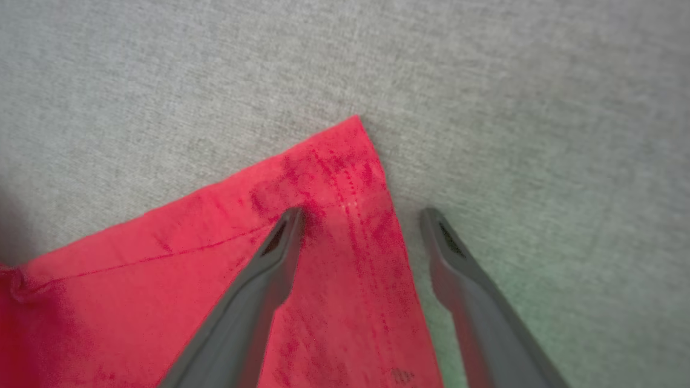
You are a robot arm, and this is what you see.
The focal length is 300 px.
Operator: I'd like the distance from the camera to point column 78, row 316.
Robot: About 13.4 cm
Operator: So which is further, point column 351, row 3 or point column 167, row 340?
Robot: Point column 167, row 340
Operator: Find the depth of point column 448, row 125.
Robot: About 9.1 cm
